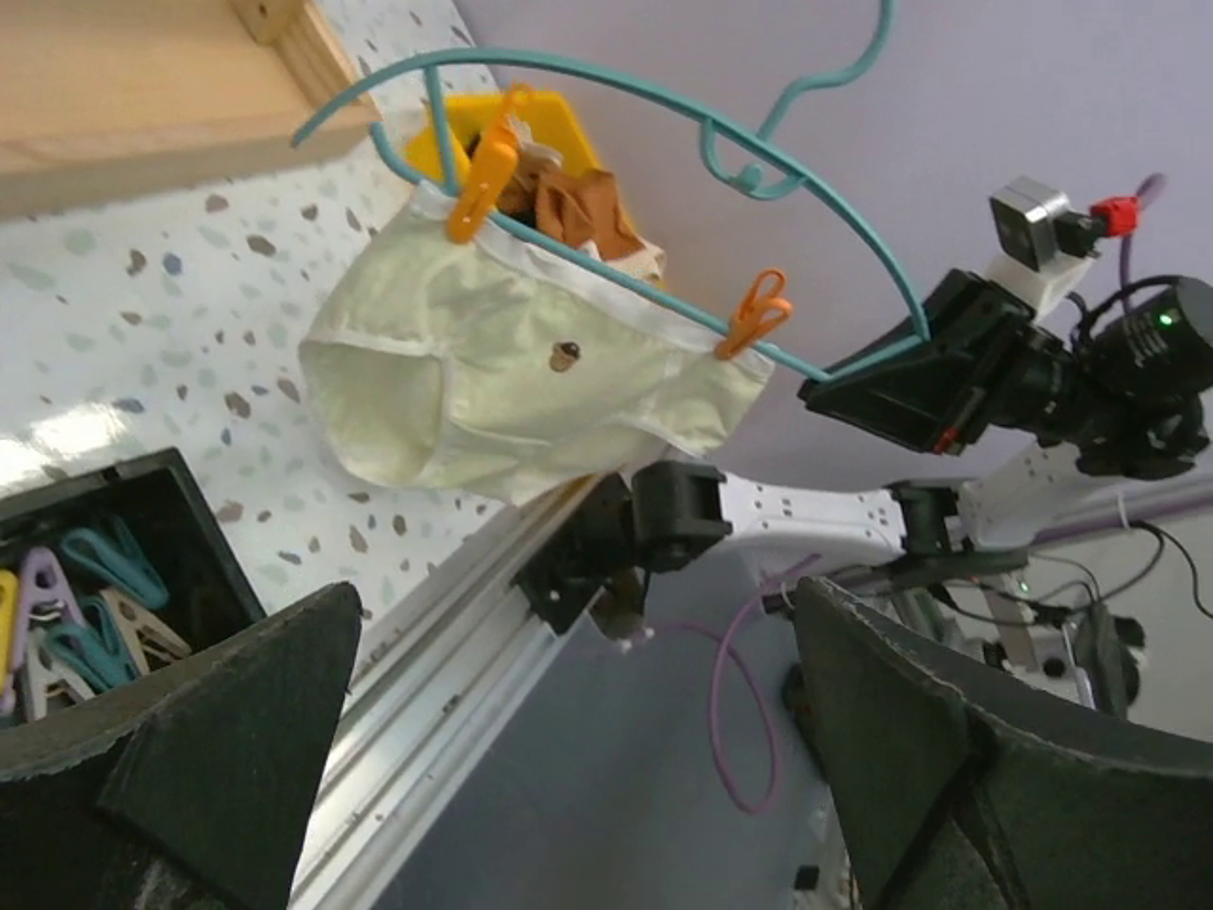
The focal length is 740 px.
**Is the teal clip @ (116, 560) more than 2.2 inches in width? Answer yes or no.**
no

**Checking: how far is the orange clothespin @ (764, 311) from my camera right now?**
about 14.6 inches

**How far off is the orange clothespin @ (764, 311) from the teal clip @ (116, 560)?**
about 13.8 inches

